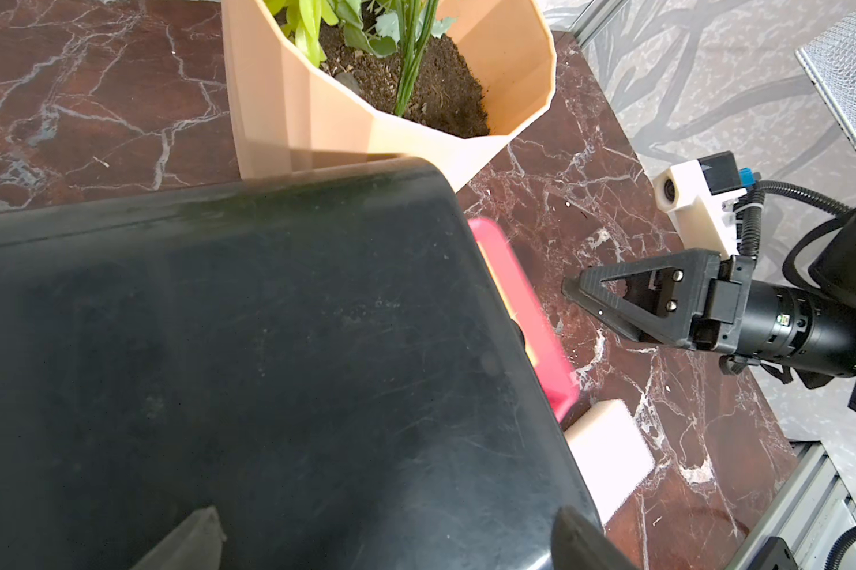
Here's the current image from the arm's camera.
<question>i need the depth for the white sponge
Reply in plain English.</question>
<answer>Close to 15 in.</answer>
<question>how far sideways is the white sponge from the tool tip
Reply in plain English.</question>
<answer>9 in right, roughly.</answer>
